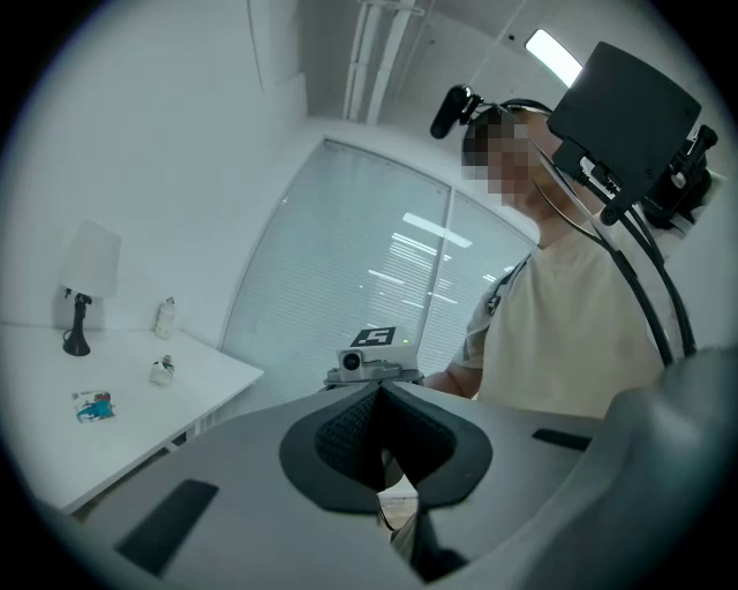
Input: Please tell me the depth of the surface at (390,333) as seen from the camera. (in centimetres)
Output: 20.8 centimetres
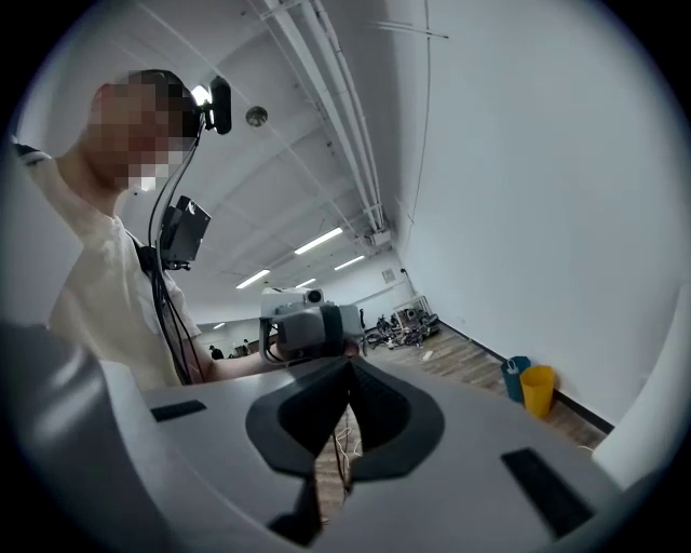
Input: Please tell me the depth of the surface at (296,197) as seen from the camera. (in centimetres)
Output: 329.2 centimetres
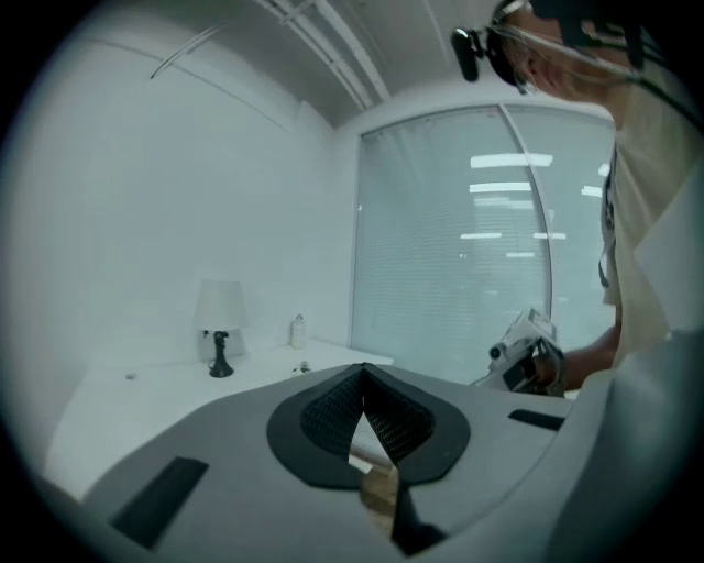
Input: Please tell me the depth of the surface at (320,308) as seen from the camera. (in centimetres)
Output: 108.3 centimetres
